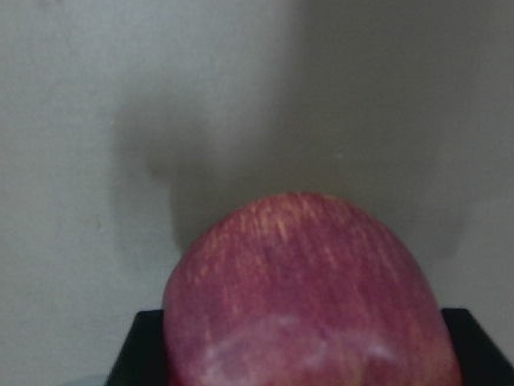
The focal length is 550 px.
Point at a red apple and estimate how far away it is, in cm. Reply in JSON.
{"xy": [303, 311], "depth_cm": 12.2}
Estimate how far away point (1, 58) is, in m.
0.148
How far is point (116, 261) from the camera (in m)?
0.171
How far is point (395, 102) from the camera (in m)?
0.158
